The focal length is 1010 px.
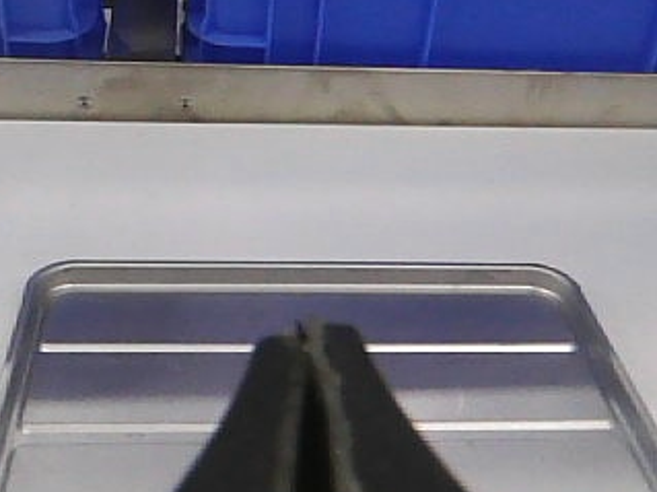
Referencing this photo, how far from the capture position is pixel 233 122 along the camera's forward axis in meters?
0.58

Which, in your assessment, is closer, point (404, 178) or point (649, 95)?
point (404, 178)

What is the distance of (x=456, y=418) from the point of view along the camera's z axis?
15.26 inches

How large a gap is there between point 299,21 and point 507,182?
14.6cm

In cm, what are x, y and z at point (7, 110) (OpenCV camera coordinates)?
(-18.2, -7.7, 56.5)

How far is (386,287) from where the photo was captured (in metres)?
0.45

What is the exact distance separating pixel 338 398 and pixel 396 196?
0.43 m

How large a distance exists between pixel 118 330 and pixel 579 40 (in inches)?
12.88

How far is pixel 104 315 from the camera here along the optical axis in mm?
421

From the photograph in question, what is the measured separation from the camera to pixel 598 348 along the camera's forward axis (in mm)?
423

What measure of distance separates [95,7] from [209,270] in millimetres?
209

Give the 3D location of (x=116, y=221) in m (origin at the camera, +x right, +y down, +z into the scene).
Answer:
(-0.102, -0.012, 0.486)

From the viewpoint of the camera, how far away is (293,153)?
1.826ft

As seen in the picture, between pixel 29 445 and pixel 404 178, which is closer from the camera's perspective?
pixel 29 445

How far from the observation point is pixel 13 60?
21.61 inches

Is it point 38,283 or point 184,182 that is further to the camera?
point 184,182

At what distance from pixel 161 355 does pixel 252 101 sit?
0.22m

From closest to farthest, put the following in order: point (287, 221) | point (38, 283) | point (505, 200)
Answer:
point (38, 283), point (287, 221), point (505, 200)

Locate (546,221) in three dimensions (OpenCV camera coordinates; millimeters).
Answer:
(110, -13, 517)

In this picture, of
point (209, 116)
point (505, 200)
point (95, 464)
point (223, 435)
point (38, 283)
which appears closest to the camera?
point (223, 435)

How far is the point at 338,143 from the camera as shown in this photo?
57.0 cm

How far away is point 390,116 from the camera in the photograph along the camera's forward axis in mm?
595

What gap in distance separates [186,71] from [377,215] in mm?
144
